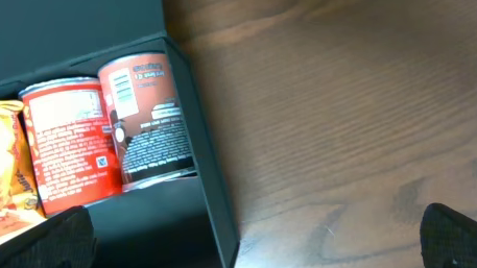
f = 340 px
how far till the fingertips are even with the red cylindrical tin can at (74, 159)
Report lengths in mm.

146 mm

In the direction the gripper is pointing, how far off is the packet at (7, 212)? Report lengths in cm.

12.0 cm

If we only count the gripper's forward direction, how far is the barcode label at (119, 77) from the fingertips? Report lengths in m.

0.176 m

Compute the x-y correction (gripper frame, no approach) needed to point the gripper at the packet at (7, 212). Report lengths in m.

0.181 m to the left; 0.103 m down

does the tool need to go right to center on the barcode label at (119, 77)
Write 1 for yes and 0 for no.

0

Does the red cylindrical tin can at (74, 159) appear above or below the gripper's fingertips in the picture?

above

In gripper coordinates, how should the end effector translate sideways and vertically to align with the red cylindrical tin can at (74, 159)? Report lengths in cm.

13.7 cm to the left; 7.3 cm down

